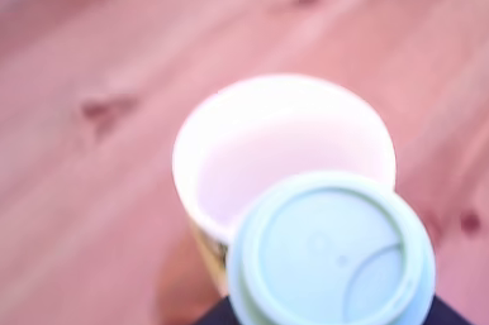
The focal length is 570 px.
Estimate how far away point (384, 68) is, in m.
0.358
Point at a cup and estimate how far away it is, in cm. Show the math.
Position in the image: (271, 128)
Opposite edges: (187, 214), (366, 102)
Apparent span = √((366 - 187)² + (214 - 102)²) = 211 px
Actual span ≈ 8.3 cm
Distance from the camera = focal length × actual span / apparent span = 570 × 8.3 / 211 = 22.4 cm
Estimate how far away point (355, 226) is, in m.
0.099
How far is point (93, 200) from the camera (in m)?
0.292
